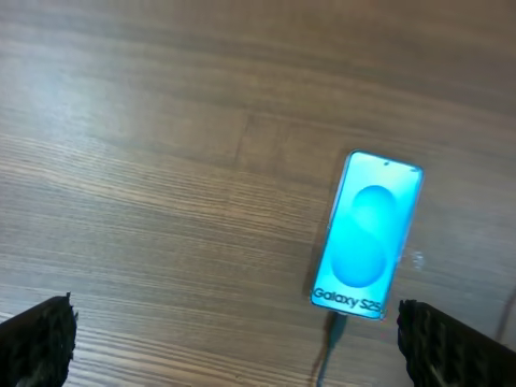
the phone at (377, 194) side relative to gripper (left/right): Right.
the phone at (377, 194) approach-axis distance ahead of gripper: 21.2 centimetres.
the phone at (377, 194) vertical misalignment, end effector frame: Down 6.5 centimetres.
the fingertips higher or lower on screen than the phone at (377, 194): Lower.
